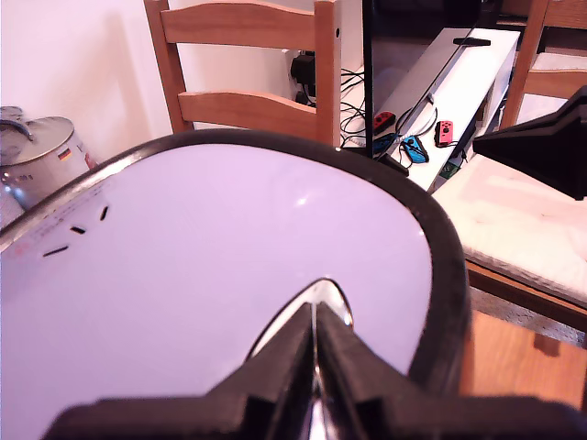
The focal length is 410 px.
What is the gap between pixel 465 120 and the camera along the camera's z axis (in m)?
0.973

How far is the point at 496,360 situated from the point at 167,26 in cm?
59.2

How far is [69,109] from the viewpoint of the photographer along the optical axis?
61.2 centimetres

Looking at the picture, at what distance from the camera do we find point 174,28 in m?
0.601

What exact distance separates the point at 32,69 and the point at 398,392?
64.6 centimetres

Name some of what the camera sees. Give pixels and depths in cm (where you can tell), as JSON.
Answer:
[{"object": "lid", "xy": [184, 276]}, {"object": "metal canister", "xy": [37, 160], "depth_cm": 42.5}, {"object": "shiny metal button", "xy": [335, 301]}]

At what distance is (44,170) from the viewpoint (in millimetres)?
432

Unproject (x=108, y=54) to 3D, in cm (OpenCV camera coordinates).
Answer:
(-28.6, -24.9, 63.4)

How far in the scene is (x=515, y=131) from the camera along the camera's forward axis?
0.328 meters

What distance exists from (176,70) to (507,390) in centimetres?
61.2

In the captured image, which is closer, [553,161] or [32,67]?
[553,161]

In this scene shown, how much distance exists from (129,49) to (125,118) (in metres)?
0.109

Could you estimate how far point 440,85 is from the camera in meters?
1.097

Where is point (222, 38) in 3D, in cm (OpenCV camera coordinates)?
(-10.4, -25.0, 57.8)

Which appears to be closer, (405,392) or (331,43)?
(405,392)

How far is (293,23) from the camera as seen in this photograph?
522mm

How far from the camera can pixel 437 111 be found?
1012mm
